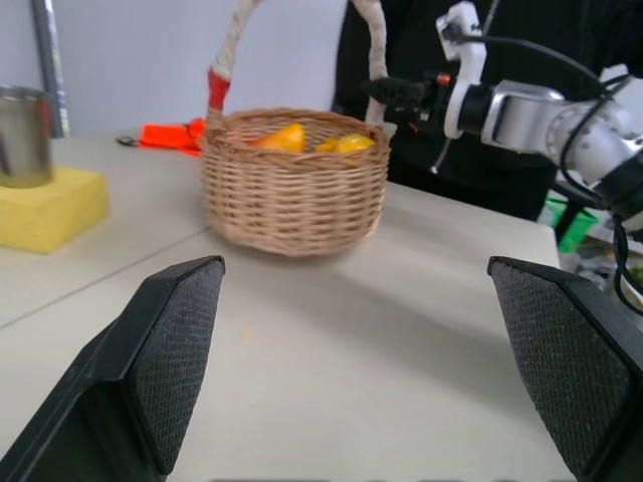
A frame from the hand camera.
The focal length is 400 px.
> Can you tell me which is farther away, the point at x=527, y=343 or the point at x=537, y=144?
the point at x=537, y=144
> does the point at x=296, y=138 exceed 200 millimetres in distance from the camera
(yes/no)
yes
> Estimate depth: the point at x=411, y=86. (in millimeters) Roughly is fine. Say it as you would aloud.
four hundred seven millimetres
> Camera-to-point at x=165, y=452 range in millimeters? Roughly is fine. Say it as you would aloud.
sixty-seven millimetres
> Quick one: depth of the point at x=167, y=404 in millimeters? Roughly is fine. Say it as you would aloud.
sixty-nine millimetres
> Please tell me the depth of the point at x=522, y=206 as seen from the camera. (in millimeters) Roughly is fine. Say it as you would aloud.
seven hundred fifty-seven millimetres
